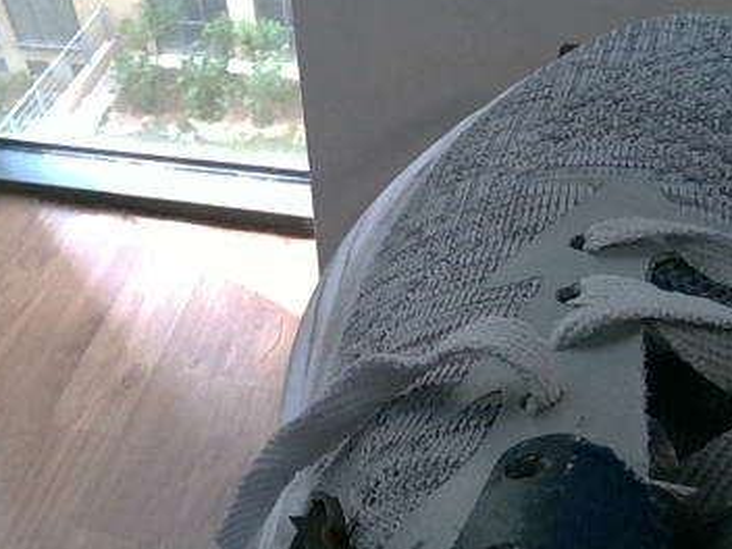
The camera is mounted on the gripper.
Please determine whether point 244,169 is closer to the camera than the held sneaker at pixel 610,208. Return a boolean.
False
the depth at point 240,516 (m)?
Roughly 0.120 m from the viewpoint.
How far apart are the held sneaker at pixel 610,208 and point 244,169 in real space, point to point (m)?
1.282 m
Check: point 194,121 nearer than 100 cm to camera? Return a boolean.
False
